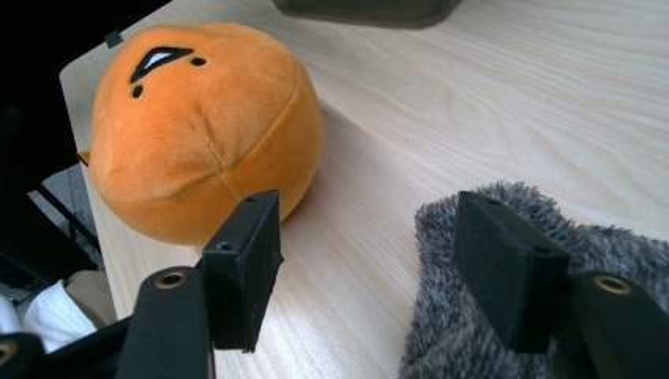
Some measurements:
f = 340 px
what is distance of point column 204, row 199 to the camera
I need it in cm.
14.1 cm
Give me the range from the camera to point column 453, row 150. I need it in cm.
20.5 cm
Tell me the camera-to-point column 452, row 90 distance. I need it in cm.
23.4 cm
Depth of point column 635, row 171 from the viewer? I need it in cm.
16.7 cm
